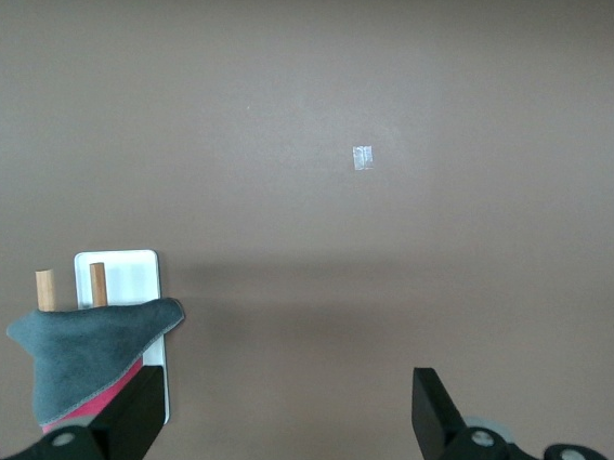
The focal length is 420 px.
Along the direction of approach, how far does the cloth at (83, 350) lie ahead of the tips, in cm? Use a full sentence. Counting only the direction the gripper points, the cloth at (83, 350) is ahead of the jaw tips by 26.6 centimeters.
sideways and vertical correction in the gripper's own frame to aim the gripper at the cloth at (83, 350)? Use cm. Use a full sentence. The alignment correction needed for the cloth at (83, 350) in the gripper's own frame is 23.6 centimeters left and 10.2 centimeters down.
